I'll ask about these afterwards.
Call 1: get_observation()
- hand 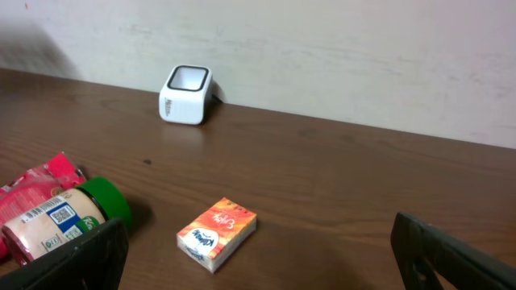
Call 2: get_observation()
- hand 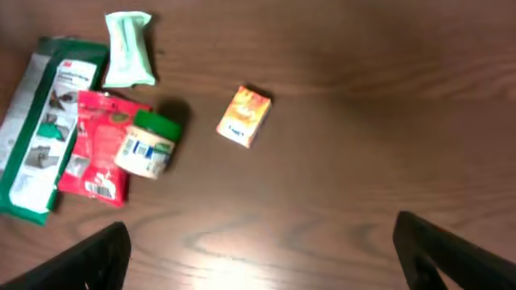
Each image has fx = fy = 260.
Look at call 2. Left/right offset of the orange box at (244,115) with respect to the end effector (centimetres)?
left 1.7 cm
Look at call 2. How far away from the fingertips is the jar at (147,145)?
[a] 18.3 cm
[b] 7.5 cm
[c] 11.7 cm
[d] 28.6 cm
[d] 28.6 cm
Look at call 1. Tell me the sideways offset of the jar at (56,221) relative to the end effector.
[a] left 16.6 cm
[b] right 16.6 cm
[a] left 16.6 cm
